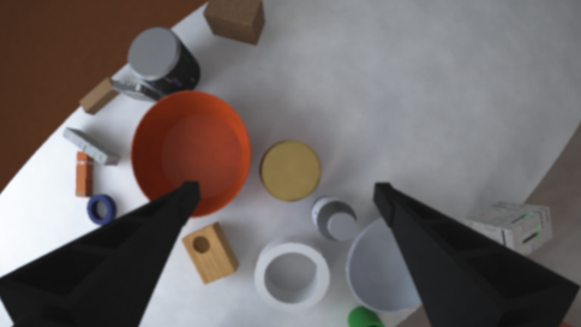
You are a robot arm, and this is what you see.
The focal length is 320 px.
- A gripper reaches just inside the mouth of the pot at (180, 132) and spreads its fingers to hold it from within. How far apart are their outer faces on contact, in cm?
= 16.2
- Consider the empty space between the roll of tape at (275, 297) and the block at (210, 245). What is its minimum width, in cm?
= 2.6
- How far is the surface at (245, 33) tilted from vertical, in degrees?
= 0
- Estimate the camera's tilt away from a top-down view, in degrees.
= 2
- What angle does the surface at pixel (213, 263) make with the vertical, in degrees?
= 90
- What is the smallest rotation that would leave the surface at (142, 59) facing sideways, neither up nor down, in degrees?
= 90
